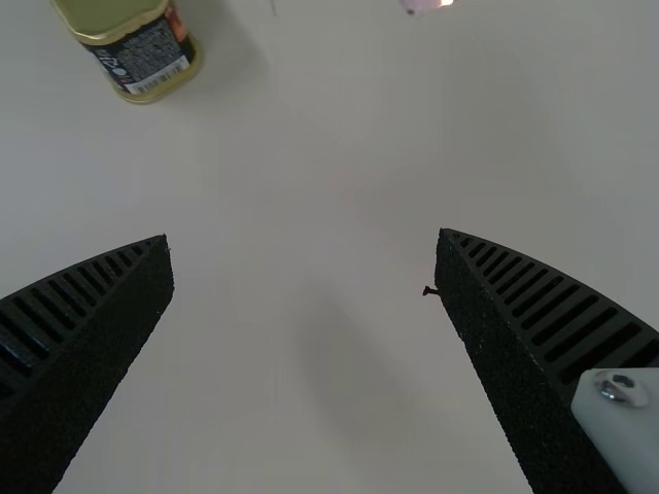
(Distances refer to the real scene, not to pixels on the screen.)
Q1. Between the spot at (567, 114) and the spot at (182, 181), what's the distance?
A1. 23.2 cm.

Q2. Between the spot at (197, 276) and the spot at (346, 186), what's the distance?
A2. 9.6 cm.

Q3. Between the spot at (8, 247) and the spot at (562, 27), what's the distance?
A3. 35.7 cm.

